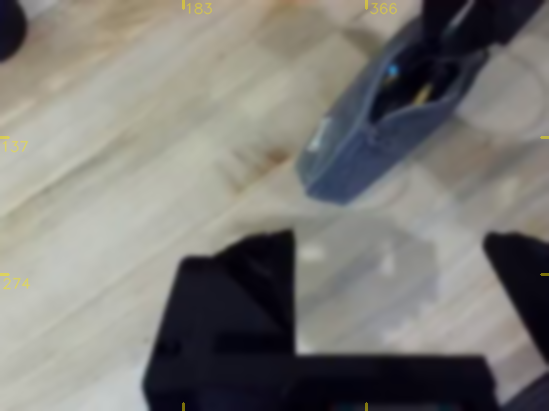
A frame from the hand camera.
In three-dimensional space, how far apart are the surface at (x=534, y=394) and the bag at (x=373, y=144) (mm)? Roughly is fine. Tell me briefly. Straight line: 326 mm.
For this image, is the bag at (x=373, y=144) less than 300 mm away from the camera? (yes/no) No.
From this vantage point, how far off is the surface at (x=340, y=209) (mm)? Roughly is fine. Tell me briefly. About 472 mm from the camera.
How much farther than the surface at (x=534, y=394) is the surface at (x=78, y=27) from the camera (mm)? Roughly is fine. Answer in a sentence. The surface at (x=78, y=27) is farther by 76 mm.
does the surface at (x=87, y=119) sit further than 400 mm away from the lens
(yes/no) Yes.
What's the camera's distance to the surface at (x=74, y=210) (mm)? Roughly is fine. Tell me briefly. 491 mm, roughly.
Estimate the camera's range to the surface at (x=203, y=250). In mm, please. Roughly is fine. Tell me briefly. Estimated at 476 mm.
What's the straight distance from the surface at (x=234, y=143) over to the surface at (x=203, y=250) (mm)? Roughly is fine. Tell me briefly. Just about 129 mm.
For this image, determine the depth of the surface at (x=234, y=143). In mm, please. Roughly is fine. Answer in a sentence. It's roughly 487 mm from the lens.
